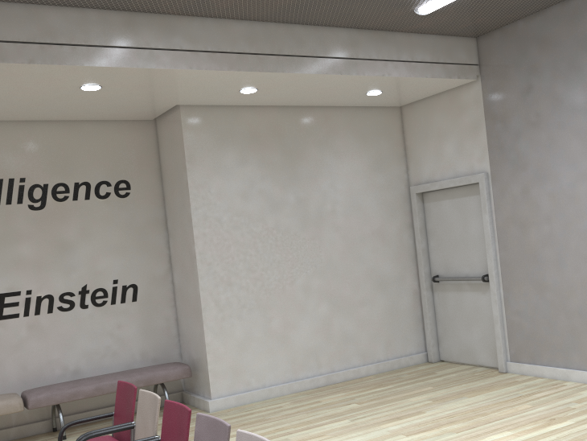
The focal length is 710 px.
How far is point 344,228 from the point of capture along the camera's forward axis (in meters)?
9.19

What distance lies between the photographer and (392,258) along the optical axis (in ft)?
31.3

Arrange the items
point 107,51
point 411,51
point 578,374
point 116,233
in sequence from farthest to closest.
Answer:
point 116,233, point 411,51, point 578,374, point 107,51

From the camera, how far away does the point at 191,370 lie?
28.2 feet

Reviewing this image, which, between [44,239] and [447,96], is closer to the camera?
[44,239]

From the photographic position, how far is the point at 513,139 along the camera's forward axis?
8094 mm

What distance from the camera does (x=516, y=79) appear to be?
799 cm

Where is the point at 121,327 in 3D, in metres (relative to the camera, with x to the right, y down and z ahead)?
(-2.06, 1.27, 8.54)

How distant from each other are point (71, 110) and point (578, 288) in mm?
5774

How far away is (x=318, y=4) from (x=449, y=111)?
115 inches

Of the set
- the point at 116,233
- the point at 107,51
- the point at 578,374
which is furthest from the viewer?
the point at 116,233

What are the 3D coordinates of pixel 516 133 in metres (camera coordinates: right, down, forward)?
(2.53, -0.98, 8.05)

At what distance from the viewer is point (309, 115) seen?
9.07 meters

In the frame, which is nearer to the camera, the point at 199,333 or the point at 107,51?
the point at 107,51

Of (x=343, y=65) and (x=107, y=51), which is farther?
(x=343, y=65)

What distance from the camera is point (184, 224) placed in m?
8.40

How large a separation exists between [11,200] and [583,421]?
249 inches

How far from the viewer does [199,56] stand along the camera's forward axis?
22.0ft

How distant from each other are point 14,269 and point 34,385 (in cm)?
132

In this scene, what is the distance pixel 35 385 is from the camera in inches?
316

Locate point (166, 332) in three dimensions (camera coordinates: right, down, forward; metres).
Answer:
(-1.56, 1.39, 8.81)

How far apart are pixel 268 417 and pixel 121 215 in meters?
3.02

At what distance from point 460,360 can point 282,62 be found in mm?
4577
